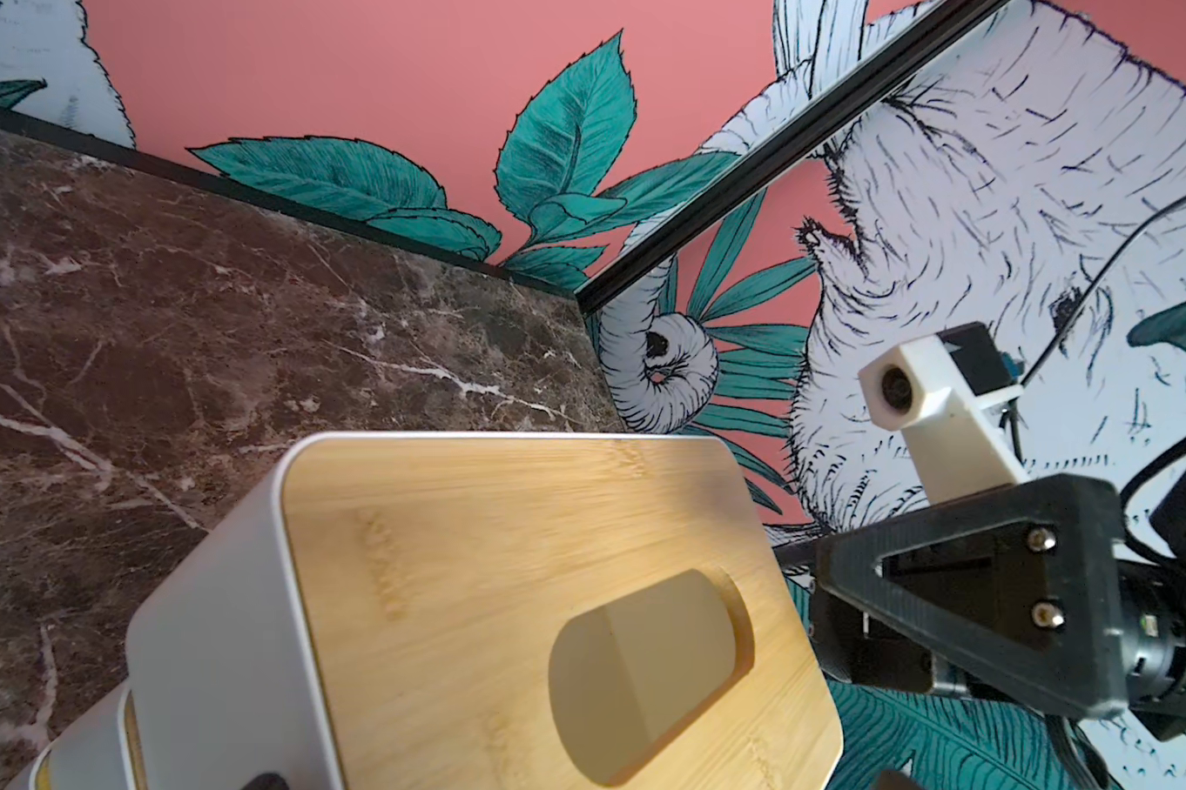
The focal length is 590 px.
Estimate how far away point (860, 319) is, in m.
0.69
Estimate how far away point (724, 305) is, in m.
0.79
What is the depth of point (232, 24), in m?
0.40
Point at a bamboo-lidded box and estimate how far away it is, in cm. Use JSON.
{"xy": [487, 632], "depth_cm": 12.1}
